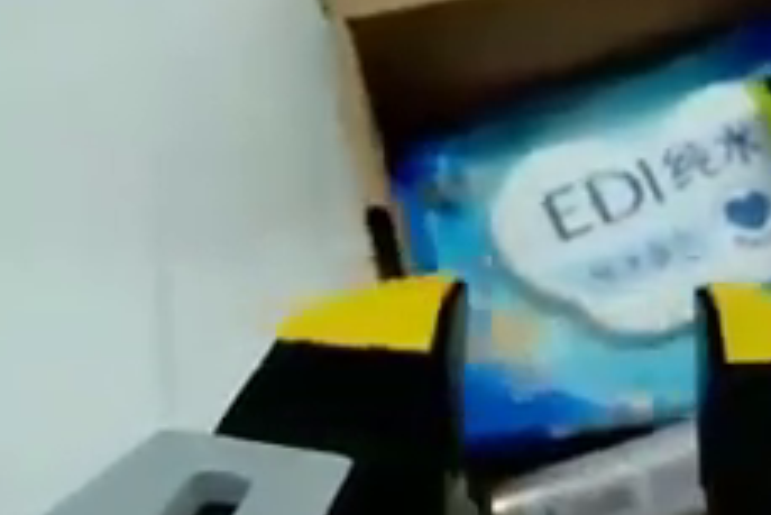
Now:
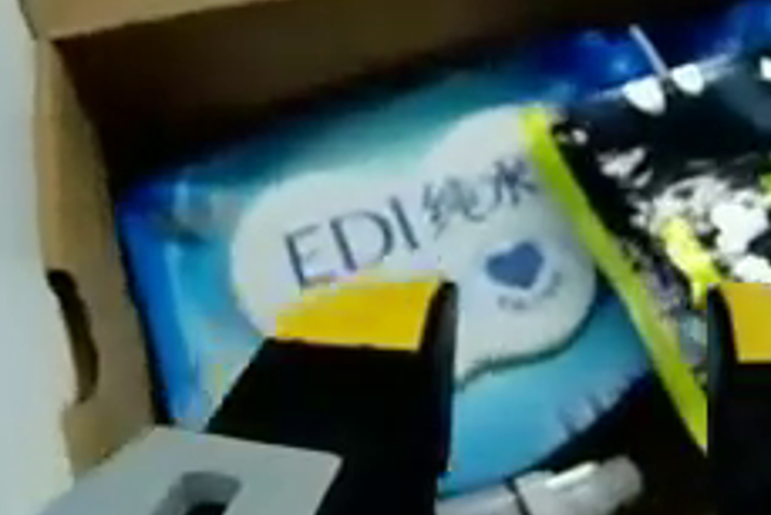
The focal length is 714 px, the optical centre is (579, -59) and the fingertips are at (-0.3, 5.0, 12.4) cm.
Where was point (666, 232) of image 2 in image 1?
out of view
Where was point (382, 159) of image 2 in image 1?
[626, 127]
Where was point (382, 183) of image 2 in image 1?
[628, 147]
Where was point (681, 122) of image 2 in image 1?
out of view
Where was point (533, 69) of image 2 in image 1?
[748, 49]
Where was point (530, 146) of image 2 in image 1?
[756, 110]
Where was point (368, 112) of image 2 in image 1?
[610, 88]
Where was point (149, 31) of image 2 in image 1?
[439, 10]
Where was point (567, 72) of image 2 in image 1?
out of view
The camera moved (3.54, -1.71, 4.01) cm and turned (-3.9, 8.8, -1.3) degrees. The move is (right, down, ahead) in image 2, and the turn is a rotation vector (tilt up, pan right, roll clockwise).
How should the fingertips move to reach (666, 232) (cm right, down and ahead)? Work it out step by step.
In image 1: out of view, so can't triangulate
Depth by eye ~ 17.7 cm
Right of the camera ~ 2.3 cm
Down from the camera ~ 7.7 cm
From the fingertips = (right, down, depth) - fingertips = (2.3, 7.7, 17.7) - (-0.3, 5.0, 12.4) = (2.6, 2.7, 5.3) cm
If I closed now, would that point be between the fingertips? no
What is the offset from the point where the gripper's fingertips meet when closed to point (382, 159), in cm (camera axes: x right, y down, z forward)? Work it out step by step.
In image 1: (626, 127)
Lens distortion: too large to triangulate
Depth by eye ~ 19.4 cm
Right of the camera ~ -5.7 cm
Down from the camera ~ 6.3 cm
From the fingertips = (right, down, depth) - fingertips = (-5.7, 6.3, 19.4) - (-0.3, 5.0, 12.4) = (-5.4, 1.3, 7.0) cm
If I closed now, would that point be between the fingertips? no
